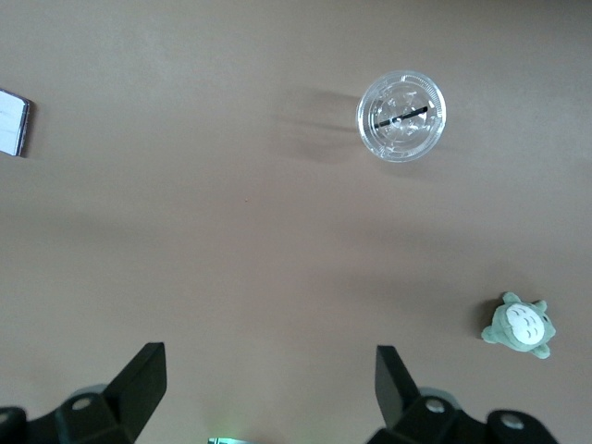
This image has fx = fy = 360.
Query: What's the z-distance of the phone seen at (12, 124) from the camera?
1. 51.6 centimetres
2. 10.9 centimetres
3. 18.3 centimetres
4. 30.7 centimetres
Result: 1. 51.6 centimetres
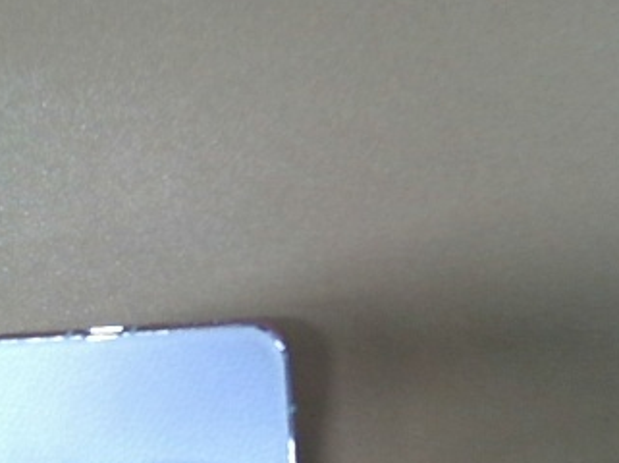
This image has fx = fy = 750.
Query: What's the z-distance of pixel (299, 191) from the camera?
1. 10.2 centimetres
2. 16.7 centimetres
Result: 2. 16.7 centimetres
